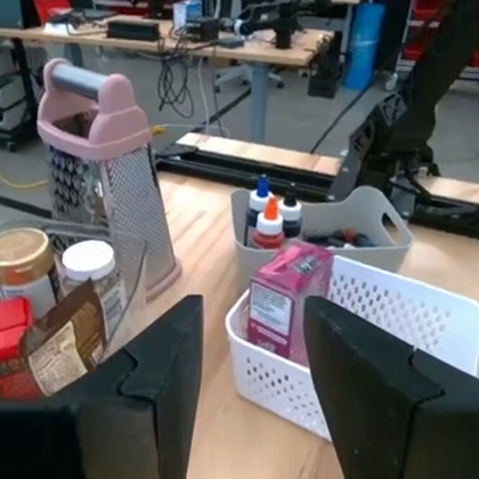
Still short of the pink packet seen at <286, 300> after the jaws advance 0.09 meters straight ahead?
Yep

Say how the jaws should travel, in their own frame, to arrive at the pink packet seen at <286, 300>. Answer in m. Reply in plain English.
Move 0.042 meters right, 0.097 meters down and 0.197 meters forward.

